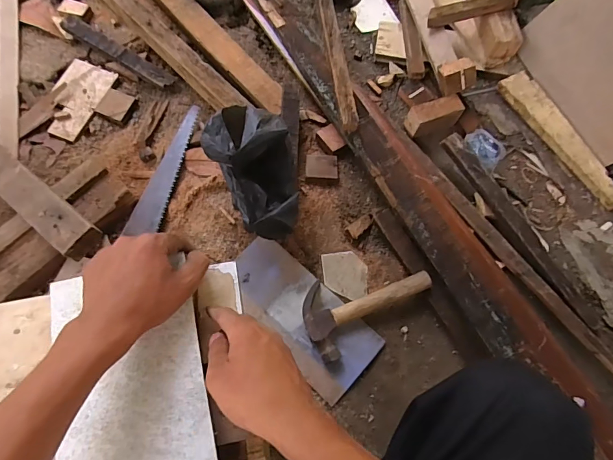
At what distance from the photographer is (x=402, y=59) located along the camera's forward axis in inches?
33.21

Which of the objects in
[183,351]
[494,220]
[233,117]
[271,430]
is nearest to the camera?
[271,430]

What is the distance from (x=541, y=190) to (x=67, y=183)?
0.868 metres

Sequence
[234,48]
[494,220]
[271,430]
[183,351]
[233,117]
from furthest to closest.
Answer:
[234,48] > [494,220] > [233,117] > [183,351] > [271,430]

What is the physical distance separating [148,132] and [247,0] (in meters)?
0.375

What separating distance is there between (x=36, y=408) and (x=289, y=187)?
45.6 centimetres

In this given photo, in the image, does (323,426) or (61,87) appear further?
(61,87)

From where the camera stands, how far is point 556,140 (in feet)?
2.536

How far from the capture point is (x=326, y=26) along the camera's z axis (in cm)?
78.3

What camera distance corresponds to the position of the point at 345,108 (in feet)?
2.323

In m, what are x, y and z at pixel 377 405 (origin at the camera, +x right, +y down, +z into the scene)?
(0.112, 0.277, 0.630)

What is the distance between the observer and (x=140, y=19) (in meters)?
0.814

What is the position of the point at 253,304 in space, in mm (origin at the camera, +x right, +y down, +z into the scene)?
(-90, 126, 673)

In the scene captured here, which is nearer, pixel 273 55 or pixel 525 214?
pixel 525 214

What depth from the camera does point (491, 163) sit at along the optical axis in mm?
738

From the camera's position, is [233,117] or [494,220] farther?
[494,220]

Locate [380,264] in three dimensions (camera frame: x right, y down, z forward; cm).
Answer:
(13.2, 6.1, 71.1)

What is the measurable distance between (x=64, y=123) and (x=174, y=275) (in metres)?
0.632

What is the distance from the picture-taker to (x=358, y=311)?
0.641 meters

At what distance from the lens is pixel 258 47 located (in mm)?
886

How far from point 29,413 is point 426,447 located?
31.5cm

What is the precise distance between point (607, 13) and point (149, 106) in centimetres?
88.0

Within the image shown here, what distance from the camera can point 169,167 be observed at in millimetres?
741
